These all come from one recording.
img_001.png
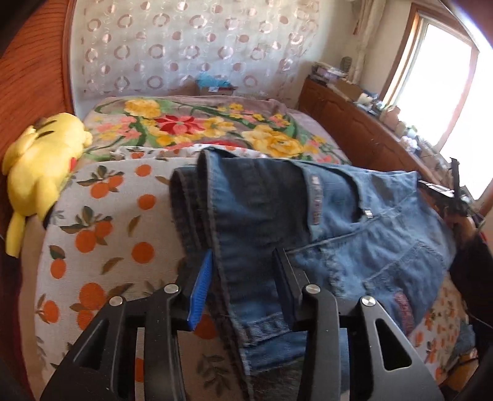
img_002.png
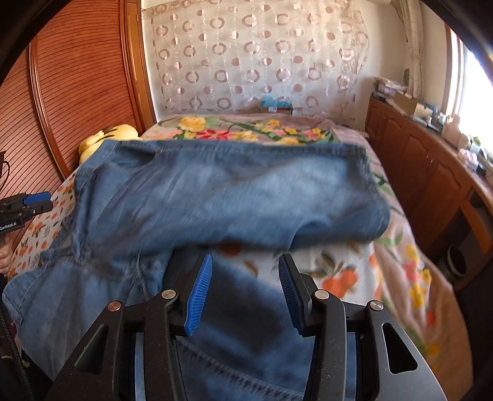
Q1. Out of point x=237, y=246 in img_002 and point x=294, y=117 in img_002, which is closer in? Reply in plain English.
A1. Measured from the camera, the closer of point x=237, y=246 in img_002 and point x=294, y=117 in img_002 is point x=237, y=246 in img_002.

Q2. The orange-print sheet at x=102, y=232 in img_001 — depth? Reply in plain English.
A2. Measured from the camera, the orange-print sheet at x=102, y=232 in img_001 is 13.7 cm away.

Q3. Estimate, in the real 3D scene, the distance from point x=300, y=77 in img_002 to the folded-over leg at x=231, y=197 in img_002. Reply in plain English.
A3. Going straight from point x=300, y=77 in img_002 to the folded-over leg at x=231, y=197 in img_002 covers 184.6 cm.

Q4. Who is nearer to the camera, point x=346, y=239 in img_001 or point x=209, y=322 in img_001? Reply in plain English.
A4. Checking point x=346, y=239 in img_001 against point x=209, y=322 in img_001, the one with less depth is point x=209, y=322 in img_001.

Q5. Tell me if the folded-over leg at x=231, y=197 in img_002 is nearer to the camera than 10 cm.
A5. no

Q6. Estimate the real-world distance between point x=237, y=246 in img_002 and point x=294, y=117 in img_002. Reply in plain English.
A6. The distance of point x=237, y=246 in img_002 from point x=294, y=117 in img_002 is about 118.4 cm.

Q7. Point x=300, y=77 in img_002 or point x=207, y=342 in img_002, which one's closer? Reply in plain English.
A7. Weighing point x=207, y=342 in img_002 against point x=300, y=77 in img_002 for camera distance, the nearer is point x=207, y=342 in img_002.

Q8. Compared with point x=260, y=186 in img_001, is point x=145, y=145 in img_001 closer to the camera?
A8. no

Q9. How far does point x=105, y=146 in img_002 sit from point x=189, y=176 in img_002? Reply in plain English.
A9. The Euclidean distance from point x=189, y=176 in img_002 to point x=105, y=146 in img_002 measures 27.0 cm.

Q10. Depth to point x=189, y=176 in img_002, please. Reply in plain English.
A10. Point x=189, y=176 in img_002 has a depth from the camera of 25.7 cm.

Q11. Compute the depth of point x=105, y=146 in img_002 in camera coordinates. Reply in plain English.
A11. From where the picture was taken, point x=105, y=146 in img_002 is about 33.3 cm away.

